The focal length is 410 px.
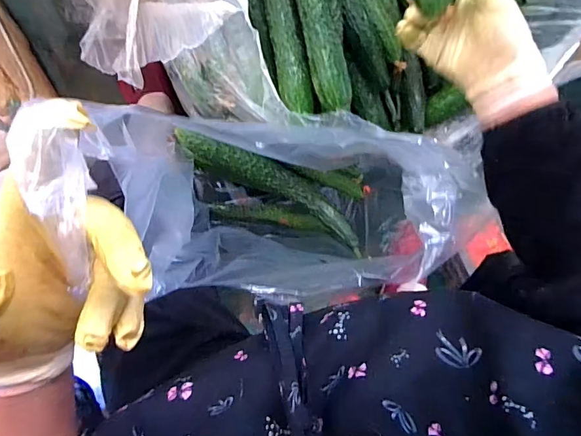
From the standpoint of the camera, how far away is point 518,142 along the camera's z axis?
37.6 centimetres

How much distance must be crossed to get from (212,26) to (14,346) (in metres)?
0.35

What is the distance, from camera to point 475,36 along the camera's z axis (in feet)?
1.21

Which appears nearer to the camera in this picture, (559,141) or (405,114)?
(559,141)

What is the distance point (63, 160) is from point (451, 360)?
23.9 centimetres

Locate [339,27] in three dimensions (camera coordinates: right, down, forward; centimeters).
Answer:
(6.0, -23.3, 49.9)

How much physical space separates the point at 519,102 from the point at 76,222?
36.8cm

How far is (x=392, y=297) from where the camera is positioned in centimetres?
28.7

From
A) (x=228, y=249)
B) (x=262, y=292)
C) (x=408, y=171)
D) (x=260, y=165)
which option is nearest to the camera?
(x=262, y=292)

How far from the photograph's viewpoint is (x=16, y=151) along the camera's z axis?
0.610 feet

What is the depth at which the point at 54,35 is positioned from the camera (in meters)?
0.74

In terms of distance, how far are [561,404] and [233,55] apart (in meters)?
0.44

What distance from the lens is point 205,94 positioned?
1.700ft

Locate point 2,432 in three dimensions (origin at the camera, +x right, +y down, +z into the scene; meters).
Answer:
(-0.183, 0.136, 0.256)

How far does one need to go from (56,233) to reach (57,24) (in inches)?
28.00

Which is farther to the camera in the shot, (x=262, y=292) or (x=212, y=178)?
(x=212, y=178)

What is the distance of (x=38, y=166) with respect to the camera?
0.618ft

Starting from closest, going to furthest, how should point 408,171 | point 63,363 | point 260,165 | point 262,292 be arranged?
point 63,363, point 262,292, point 408,171, point 260,165

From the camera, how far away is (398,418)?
0.730 feet

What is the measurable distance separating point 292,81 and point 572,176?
11.47 inches

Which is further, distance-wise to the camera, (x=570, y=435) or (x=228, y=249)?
(x=228, y=249)

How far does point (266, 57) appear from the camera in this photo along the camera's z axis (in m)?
0.50

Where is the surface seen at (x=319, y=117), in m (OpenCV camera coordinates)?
(0.034, -0.116, 0.471)
